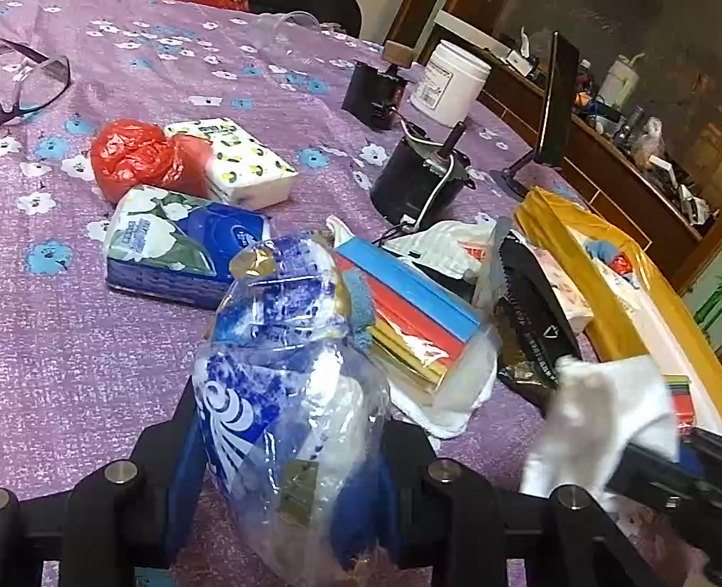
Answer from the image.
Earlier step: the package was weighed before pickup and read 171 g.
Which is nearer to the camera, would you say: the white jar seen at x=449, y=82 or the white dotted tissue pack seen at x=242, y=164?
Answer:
white dotted tissue pack
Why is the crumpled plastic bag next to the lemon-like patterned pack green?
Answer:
It's red, not green.
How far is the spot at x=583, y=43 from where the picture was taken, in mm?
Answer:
1198
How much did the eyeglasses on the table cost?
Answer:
I can't tell what the glasses cost from a photo.
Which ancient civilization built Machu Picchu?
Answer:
The Inca
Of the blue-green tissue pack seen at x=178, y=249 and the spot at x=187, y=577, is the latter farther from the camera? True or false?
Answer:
false
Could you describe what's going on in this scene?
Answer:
A black gripper is holding a crumpled, clear plastic package with blue-and-white printing above a table covered in a purple floral cloth. Around it are tissue packs, a red plastic bag, black cylindrical devices with a white wire, a white tub and a yellow-edged container. A dark screen and a cluttered wooden surface are in the background.
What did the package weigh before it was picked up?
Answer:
171 g
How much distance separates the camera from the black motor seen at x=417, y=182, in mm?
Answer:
295
